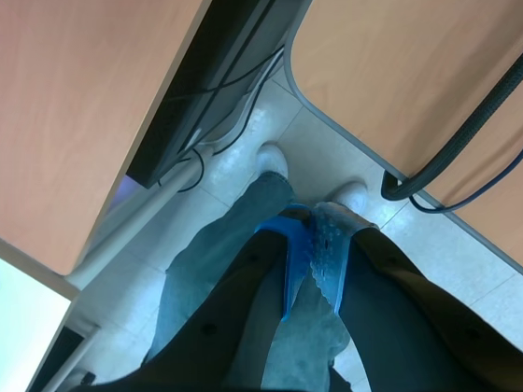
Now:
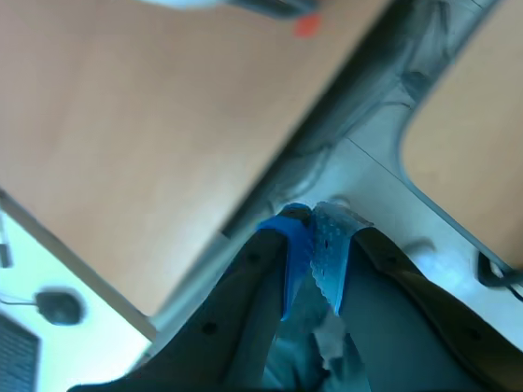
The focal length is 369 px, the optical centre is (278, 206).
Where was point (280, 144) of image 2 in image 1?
[171, 71]
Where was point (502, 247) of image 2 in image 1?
[398, 158]
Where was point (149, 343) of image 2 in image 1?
[71, 303]
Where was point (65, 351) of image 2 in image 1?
out of view
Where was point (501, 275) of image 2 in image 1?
[400, 186]
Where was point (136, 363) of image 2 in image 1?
[62, 326]
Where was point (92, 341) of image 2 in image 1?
[10, 310]
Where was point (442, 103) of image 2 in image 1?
[326, 9]
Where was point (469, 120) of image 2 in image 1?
[354, 27]
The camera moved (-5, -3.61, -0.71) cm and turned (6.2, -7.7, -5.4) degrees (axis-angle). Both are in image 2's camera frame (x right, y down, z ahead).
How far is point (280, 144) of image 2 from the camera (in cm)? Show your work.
In image 1: (171, 71)
Lens distortion: small
Without the rotation = (171, 71) rotated by (-6.2, 7.7, 5.4) degrees = (236, 111)
Parallax in x = 236 - 280 = -44 px
Pixels from centre = 236 - 278 = -42 px
Depth = (focal length · move right - pixels from centre · move ahead) / parallax = (369 · (-5) - (-42) · (-0.71)) / (-44) = (-1845 - 29.82) / (-44) = -1874.82 / (-44) = 42.6 cm
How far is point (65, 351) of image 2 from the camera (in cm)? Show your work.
In image 1: out of view, so can't triangulate
Depth ≈ 67.6 cm
